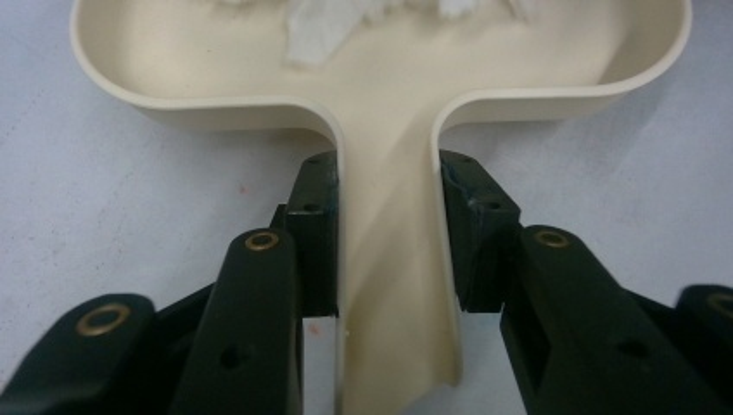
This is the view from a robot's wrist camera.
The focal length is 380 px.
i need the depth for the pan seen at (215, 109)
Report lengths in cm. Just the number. 8.9
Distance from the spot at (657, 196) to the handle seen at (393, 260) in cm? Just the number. 10.1
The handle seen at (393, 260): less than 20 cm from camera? yes
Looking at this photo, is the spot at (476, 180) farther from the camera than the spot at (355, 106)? no
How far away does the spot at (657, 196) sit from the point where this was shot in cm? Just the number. 12.9
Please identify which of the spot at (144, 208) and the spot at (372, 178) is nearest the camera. spot at (372, 178)
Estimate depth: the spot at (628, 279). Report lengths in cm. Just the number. 12.6
